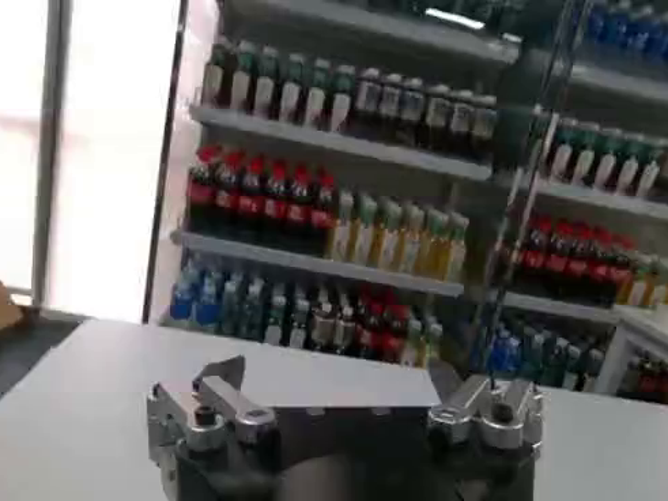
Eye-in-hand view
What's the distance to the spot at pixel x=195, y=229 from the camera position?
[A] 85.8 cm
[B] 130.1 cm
[B] 130.1 cm
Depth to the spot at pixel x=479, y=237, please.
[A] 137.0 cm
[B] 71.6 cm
[A] 137.0 cm
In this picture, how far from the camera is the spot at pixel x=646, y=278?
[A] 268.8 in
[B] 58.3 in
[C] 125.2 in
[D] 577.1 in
[B] 58.3 in
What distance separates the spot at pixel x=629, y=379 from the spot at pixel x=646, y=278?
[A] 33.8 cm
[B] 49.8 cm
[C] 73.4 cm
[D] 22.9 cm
[A] 33.8 cm
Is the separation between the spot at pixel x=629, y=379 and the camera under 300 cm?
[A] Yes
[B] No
[A] Yes
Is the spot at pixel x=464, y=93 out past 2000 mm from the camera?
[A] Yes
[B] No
[B] No
